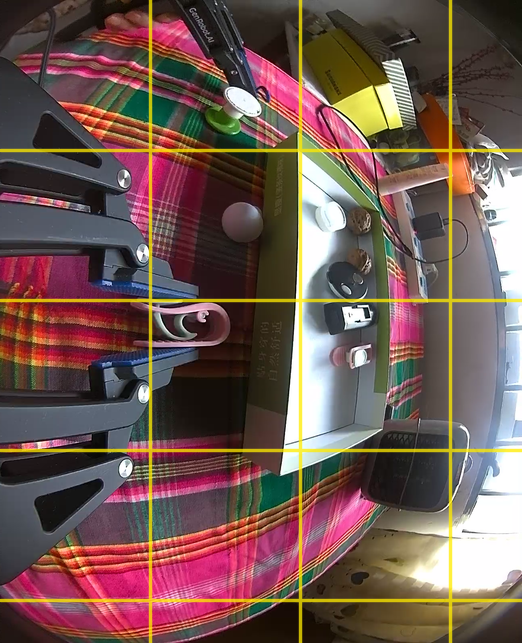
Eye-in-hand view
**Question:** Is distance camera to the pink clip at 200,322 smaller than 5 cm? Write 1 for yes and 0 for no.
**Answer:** 0

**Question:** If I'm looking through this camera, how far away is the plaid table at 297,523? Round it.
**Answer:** 17 cm

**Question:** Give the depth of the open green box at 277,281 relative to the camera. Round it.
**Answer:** 14 cm

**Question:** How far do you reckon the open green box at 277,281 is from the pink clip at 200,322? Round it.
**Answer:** 5 cm

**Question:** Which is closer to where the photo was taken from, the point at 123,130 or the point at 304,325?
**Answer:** the point at 123,130

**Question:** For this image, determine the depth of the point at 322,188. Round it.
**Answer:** 22 cm

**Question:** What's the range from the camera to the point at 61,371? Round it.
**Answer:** 9 cm

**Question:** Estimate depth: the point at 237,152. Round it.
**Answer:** 16 cm

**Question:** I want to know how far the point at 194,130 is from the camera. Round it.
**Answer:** 14 cm

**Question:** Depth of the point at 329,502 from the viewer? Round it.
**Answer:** 21 cm

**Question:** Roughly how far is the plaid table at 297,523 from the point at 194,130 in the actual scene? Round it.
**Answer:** 34 cm

